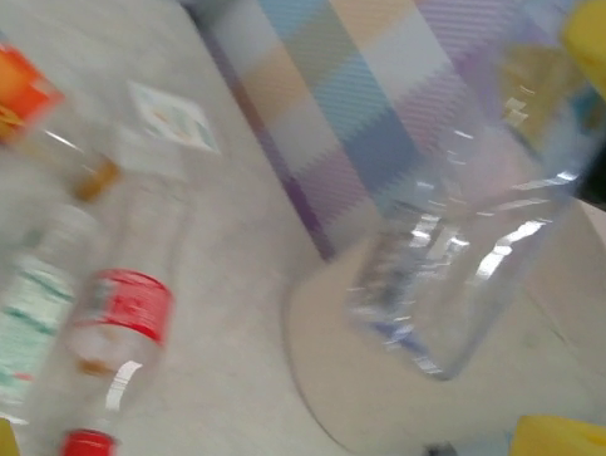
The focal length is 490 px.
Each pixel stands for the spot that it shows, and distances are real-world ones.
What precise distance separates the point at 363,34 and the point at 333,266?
353mm

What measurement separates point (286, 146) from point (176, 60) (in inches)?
8.17

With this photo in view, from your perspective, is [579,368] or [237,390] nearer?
[579,368]

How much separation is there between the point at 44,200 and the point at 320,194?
43.6 centimetres

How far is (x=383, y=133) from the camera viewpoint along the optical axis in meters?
0.688

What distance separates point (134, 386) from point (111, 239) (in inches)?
4.96

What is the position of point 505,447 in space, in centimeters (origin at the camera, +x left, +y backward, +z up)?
(-27.0, -66.6, -29.5)

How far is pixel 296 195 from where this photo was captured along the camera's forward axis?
0.757 m

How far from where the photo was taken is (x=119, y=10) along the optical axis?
584 mm

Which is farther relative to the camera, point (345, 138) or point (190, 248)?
point (345, 138)

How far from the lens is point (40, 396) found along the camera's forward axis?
0.971ft

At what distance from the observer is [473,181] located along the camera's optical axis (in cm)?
18.2

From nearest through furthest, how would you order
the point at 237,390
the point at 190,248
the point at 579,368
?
the point at 579,368 → the point at 237,390 → the point at 190,248

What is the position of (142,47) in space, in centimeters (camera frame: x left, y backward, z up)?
(19.2, -58.4, 21.6)

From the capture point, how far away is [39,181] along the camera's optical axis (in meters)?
0.377

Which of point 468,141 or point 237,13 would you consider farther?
point 237,13

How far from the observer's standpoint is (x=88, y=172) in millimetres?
379

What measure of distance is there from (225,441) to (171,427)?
2.16 inches

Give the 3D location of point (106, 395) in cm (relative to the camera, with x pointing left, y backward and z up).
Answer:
(13.9, -33.0, -11.8)

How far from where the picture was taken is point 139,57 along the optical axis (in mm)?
569

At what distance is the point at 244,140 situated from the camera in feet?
2.171

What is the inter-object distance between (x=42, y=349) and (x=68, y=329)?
8.6cm

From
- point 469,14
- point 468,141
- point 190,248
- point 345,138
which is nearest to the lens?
point 468,141
